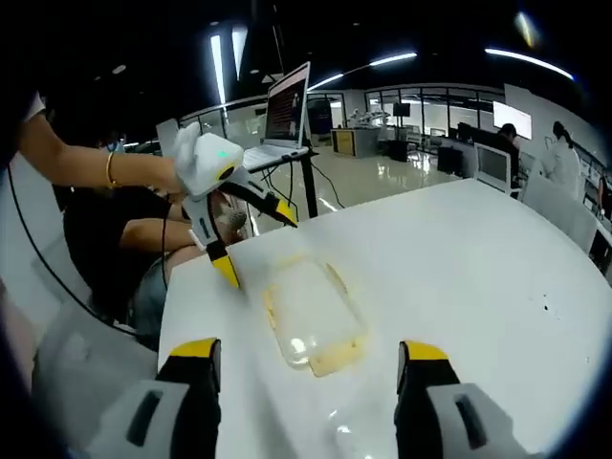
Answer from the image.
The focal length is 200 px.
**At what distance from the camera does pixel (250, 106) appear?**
391.2 cm

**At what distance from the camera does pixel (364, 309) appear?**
24.7 cm

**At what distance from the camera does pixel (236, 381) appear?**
17.8 cm

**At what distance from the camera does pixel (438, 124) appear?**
322.9 cm

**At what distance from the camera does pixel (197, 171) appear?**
18.2 cm

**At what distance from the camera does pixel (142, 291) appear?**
44.2 cm

